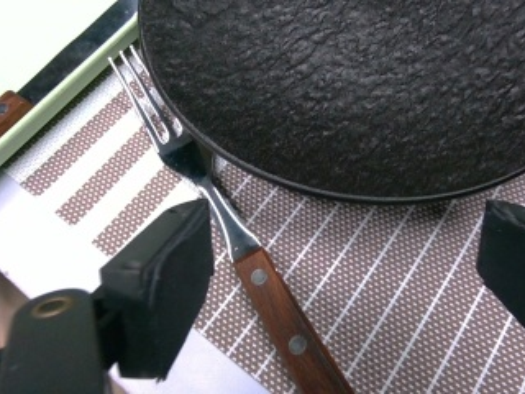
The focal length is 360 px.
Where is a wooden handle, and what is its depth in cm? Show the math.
Position in the image: (310, 365)
Endpoints: (273, 339), (306, 318)
Apparent size = √((306 - 273)² + (339 - 318)²) = 39 px
Actual size ≈ 1.3 cm
Depth = focal length · actual size / apparent size = 360 · 1.3 / 39 = 12.0 cm
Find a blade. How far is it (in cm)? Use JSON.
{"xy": [79, 50], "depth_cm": 16.8}
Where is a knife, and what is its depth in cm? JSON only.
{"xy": [13, 104], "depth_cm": 15.2}
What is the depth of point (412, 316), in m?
0.132
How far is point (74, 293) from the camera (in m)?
0.063
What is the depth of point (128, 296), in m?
0.063
